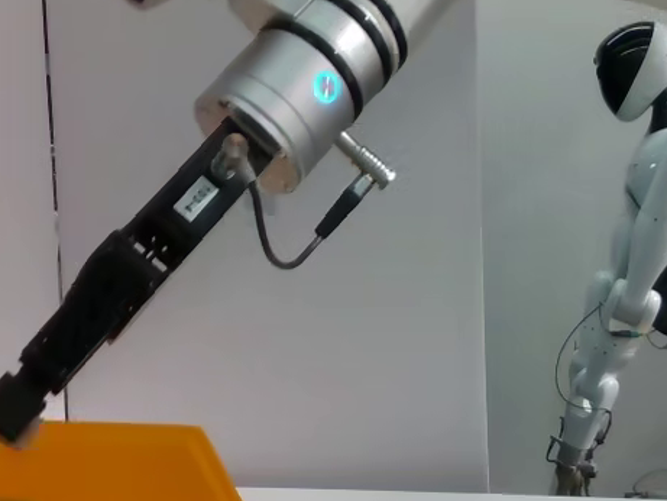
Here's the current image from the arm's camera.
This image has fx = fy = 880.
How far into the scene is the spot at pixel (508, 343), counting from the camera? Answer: 254.5 centimeters
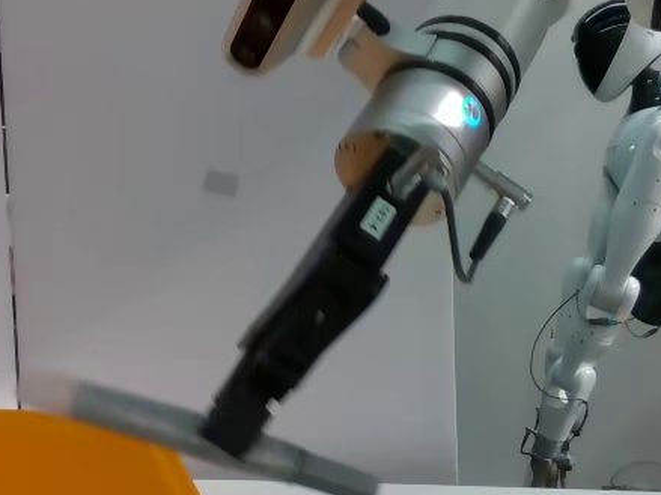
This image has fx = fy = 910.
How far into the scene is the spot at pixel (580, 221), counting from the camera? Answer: 253.3 centimeters
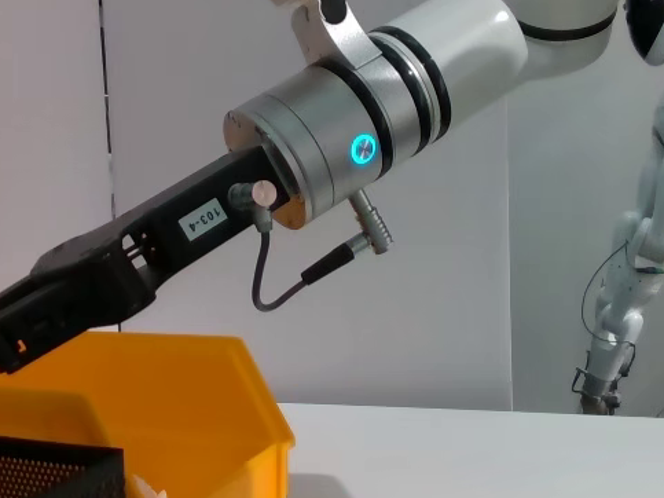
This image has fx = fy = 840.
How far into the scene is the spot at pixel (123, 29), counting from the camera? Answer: 85.6 centimeters
